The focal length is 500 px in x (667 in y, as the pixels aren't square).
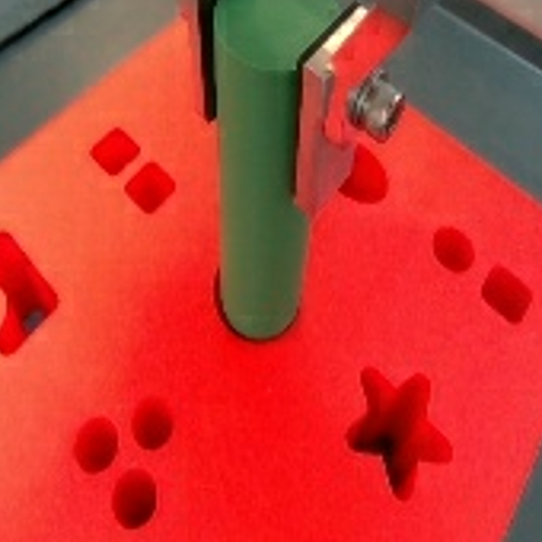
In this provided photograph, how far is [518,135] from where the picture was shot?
0.33 meters

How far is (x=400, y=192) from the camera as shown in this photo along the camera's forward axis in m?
0.23

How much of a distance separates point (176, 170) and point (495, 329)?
0.474ft

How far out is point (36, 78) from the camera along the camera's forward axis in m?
0.31

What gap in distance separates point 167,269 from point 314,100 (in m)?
0.11

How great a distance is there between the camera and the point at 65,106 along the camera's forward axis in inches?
11.94

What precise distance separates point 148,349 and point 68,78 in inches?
7.59

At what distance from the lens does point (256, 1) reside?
0.13 meters

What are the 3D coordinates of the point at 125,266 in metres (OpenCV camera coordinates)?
(-0.060, -0.002, 0.202)

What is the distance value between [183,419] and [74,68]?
22.2 cm

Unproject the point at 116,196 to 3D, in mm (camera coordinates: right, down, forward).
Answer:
(-69, -25, 217)

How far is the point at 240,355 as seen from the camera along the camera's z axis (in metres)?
0.19

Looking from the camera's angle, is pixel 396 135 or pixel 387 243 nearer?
pixel 387 243

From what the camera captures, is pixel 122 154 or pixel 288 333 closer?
pixel 288 333

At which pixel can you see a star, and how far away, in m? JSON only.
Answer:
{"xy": [403, 419], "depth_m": 0.206}

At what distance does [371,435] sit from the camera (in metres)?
0.22

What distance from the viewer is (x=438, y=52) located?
354mm

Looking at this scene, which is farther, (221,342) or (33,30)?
(33,30)
